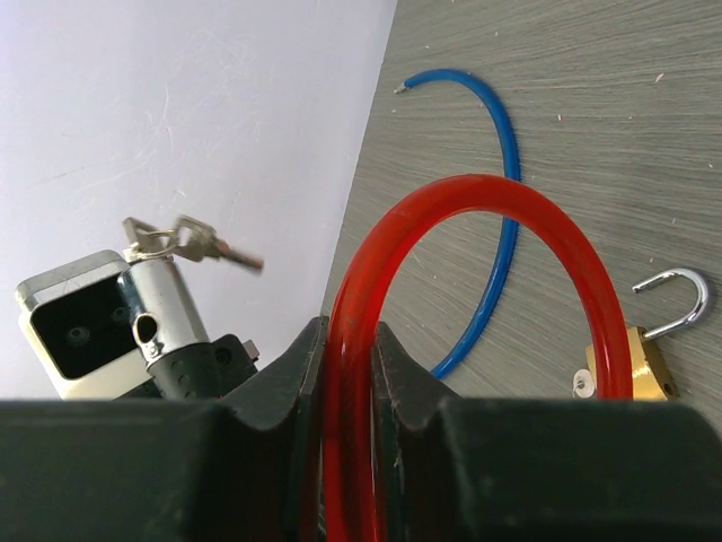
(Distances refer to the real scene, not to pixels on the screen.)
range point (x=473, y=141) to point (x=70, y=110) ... 0.547 m
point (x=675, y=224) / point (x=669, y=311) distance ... 0.054 m
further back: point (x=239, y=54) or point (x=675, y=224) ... Point (x=239, y=54)
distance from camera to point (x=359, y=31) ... 0.721 m
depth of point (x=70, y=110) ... 0.609 m
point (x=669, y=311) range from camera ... 0.270 m
